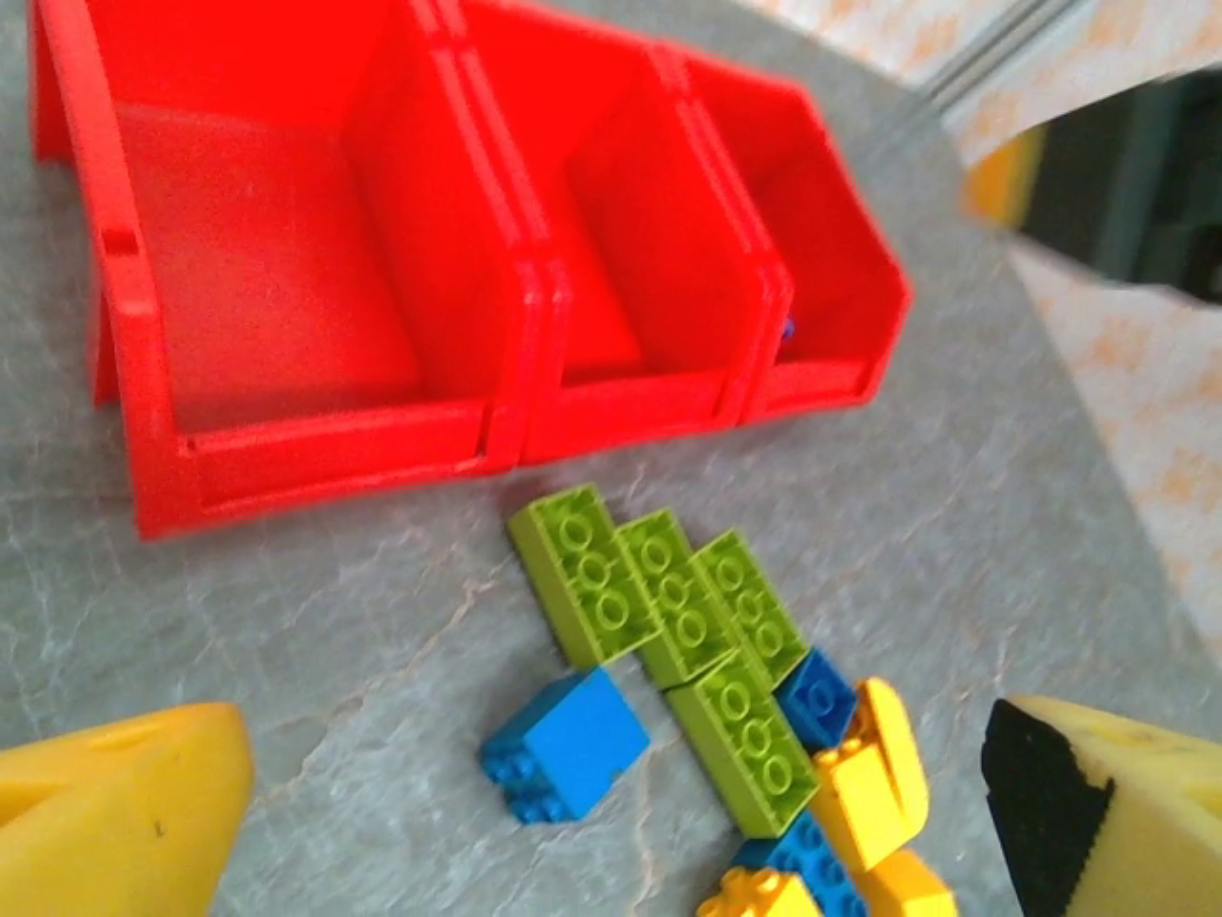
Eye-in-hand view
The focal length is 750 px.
- Given that the small blue brick at (816, 698) won't move, must the red tray at (417, 239) go left or right to reach it?
- right
- Is the blue lego at (558, 755) broader than 5 in?
- no
- Considering only the image's vertical axis, to reach the red tray at (417, 239), which way does the small blue brick at (816, 698) need to move?
- up
- The blue lego at (558, 755) is the goal: which vertical direction on screen gets the red tray at (417, 239) there?
- down
- The small blue brick at (816, 698) stays put; if you carried the blue lego at (558, 755) there, would you move it right or left across the image?
- right
